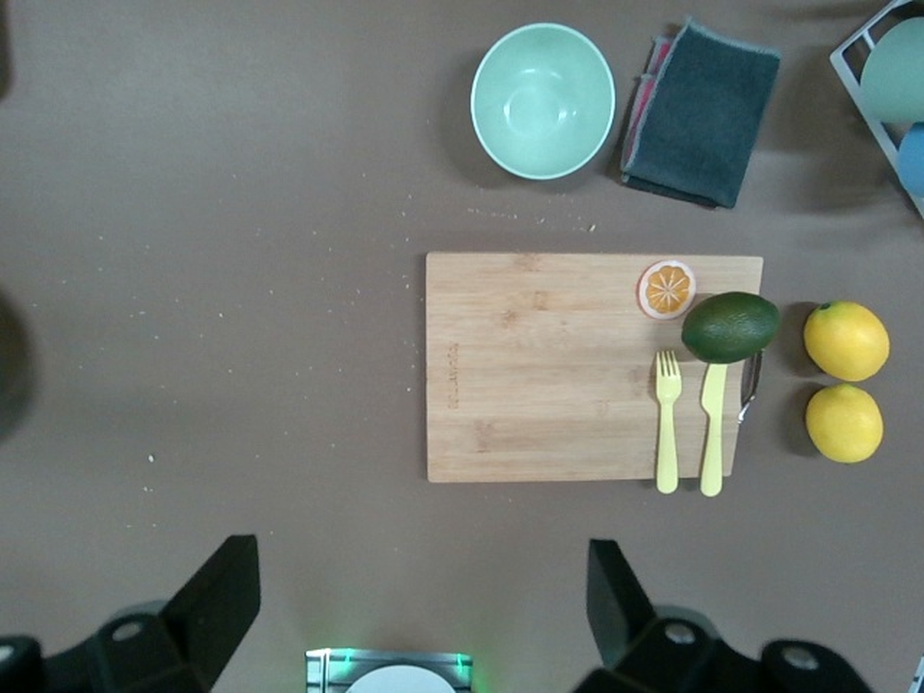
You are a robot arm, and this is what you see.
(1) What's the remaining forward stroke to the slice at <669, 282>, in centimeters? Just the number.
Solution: 38.3
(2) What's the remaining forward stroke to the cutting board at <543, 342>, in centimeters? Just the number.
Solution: 39.0
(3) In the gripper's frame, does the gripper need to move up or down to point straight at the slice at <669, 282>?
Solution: up
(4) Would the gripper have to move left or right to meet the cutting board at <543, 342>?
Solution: right
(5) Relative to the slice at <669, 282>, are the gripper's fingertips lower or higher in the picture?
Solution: lower
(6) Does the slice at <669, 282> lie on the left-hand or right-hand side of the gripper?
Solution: right
